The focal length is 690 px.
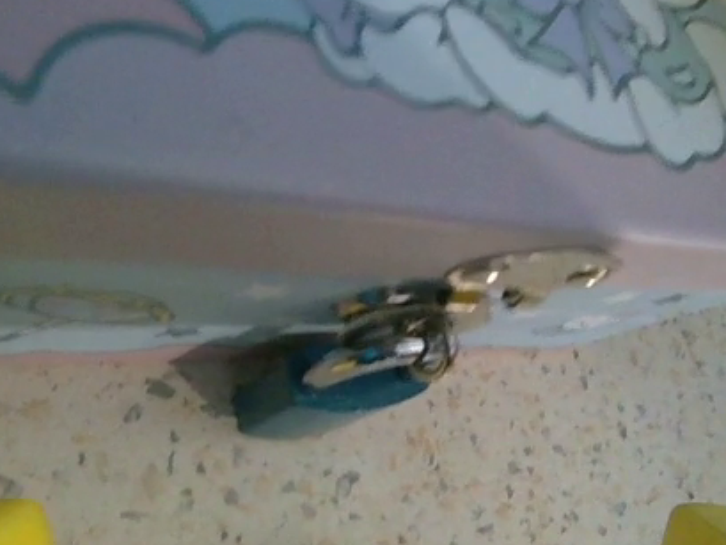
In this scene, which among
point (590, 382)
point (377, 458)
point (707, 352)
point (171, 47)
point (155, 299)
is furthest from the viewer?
point (707, 352)

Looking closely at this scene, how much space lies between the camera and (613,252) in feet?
0.246

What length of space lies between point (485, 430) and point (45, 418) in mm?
87

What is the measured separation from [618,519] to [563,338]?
46 millimetres

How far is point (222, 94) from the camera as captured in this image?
48 mm

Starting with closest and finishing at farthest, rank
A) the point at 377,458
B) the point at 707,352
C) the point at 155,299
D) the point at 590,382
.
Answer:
the point at 155,299 → the point at 377,458 → the point at 590,382 → the point at 707,352

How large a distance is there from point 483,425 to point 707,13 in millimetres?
90

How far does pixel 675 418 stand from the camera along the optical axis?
0.600 feet

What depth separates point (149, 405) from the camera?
0.112 metres

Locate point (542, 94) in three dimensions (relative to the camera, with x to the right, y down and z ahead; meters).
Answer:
(0.018, -0.017, 0.068)

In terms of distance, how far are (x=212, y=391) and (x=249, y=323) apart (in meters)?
0.031

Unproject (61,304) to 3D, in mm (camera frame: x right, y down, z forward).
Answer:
(-32, 3, 72)

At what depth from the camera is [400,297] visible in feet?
0.270

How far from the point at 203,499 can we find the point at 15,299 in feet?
0.187

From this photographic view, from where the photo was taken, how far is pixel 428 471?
0.449ft

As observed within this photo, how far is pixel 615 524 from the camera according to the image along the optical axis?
0.160 metres

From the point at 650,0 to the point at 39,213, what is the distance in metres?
0.073

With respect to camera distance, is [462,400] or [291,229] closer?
[291,229]

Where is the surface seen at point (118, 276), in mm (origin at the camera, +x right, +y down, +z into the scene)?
(-23, 0, 63)

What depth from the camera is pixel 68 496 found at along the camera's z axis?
0.101 meters

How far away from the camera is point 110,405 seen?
10.8 cm

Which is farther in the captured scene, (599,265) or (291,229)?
(599,265)

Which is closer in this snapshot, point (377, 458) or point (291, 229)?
point (291, 229)
